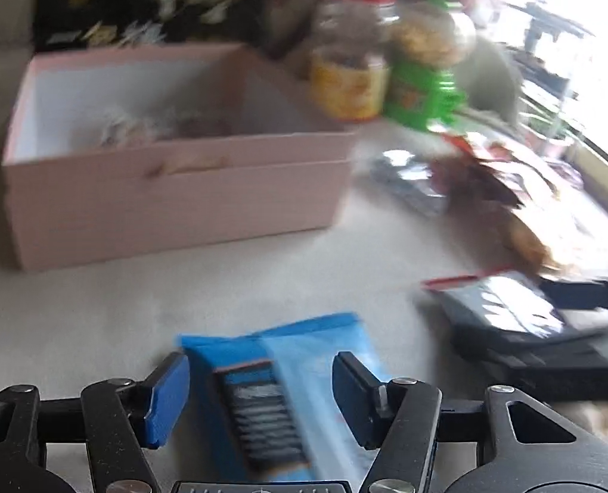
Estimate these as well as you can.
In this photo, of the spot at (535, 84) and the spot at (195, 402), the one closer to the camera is the spot at (195, 402).
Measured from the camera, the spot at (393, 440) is 7.6 centimetres away.
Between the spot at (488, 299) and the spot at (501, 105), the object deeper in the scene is the spot at (501, 105).
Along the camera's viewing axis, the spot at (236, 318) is 21.9 centimetres out.
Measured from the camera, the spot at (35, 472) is 5.6 centimetres away.
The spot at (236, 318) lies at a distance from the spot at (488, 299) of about 14.4 centimetres.
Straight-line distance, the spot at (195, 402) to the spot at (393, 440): 12.2 centimetres.
